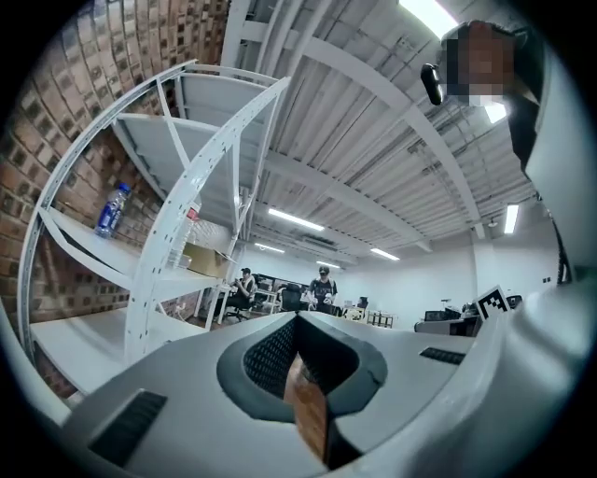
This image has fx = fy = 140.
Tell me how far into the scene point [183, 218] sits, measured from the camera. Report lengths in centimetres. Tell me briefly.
The range from the camera to point [183, 218] is 23cm.
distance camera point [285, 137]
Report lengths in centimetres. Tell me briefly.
From the viewpoint of this photo, point [285, 137] is 179cm away.
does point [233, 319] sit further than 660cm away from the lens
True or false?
False
